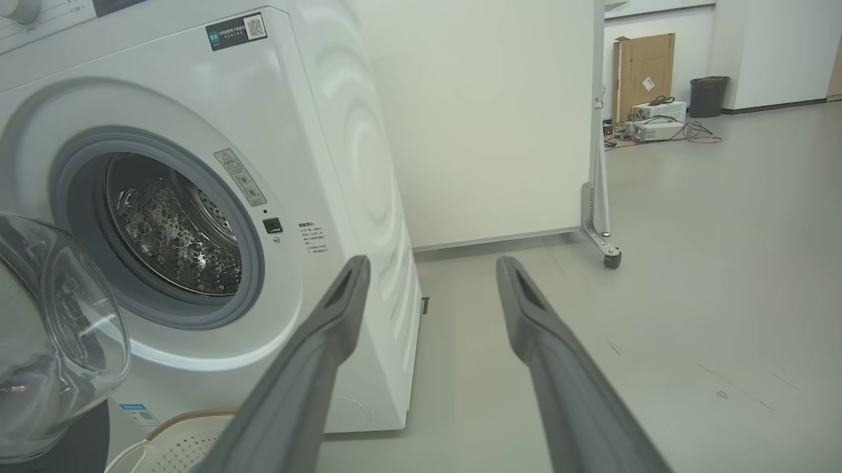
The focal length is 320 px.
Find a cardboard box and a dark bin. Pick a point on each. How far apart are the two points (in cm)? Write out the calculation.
Cardboard box: pixel (641, 66), depth: about 237.8 cm
Dark bin: pixel (707, 95), depth: about 222.9 cm
Difference across the image: about 48.7 cm
Depth difference = 237.8 - 222.9 = 14.9 cm
Straight-line distance = sqrt(difference across the image^2 + depth difference^2) = sqrt(48.7^2 + 14.9^2) = 50.9 cm
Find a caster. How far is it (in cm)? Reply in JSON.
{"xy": [612, 259], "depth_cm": 94.5}
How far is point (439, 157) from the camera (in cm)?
99.0
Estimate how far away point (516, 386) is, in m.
0.669
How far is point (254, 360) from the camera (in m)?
0.536
